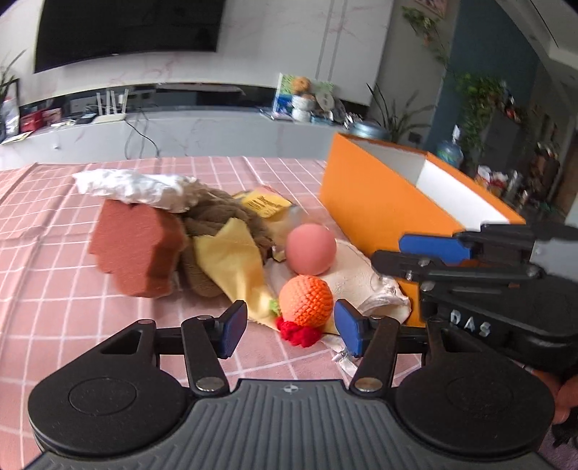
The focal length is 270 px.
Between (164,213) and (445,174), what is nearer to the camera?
(164,213)

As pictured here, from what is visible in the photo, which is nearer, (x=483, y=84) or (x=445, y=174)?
(x=445, y=174)

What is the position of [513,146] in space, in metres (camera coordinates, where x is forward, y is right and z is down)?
(2.145, 2.552, -1.064)

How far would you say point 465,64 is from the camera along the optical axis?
66.83 inches

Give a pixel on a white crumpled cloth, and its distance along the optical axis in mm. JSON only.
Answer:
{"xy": [140, 186], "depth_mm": 178}

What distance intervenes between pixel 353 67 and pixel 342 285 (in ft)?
6.068

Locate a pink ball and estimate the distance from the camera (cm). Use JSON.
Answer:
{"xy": [310, 253], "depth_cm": 25.0}

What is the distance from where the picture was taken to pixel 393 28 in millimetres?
1435

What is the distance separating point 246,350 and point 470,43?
2910mm

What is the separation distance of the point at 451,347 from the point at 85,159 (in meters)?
1.651

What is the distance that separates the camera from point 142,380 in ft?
0.177

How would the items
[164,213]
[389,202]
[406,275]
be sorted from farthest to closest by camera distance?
[389,202] > [164,213] > [406,275]

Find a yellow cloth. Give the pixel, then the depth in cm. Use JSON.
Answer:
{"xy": [231, 260], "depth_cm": 22.1}

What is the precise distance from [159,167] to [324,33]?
5.225ft

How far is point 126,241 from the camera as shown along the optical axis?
0.622 ft

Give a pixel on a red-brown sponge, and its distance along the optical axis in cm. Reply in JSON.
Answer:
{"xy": [135, 249], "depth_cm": 18.3}

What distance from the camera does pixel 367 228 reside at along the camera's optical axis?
0.312 meters

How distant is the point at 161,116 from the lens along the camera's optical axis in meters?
1.222

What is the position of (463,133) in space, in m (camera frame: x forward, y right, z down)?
(2.097, 1.708, -1.043)

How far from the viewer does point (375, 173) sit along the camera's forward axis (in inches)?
11.41

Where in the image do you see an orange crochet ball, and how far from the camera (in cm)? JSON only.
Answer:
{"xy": [306, 300], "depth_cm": 18.4}

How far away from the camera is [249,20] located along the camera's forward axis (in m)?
1.189
